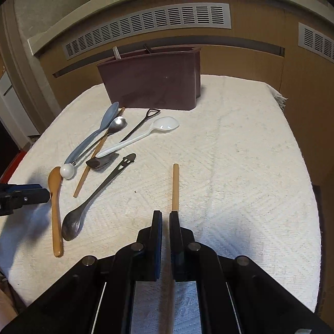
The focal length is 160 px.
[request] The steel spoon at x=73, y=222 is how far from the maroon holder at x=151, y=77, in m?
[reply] It's about 0.237 m.
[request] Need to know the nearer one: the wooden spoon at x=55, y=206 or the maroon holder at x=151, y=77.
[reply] Pretty sure it's the wooden spoon.
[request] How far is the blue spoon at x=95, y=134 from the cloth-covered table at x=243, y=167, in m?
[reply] 0.236 m or so.
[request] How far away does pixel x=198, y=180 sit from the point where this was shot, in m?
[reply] The camera is 0.163 m from pixel x=198, y=180.
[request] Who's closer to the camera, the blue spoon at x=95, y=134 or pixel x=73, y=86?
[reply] The blue spoon at x=95, y=134 is closest.
